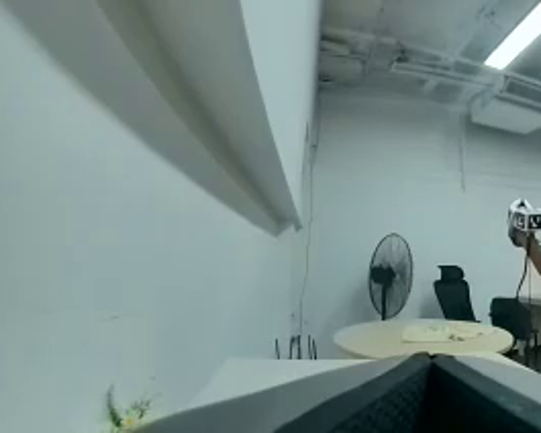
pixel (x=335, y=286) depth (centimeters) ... 299
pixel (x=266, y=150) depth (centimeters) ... 97
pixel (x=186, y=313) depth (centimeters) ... 78
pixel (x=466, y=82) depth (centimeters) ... 252
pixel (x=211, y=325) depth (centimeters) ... 95
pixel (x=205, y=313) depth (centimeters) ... 91
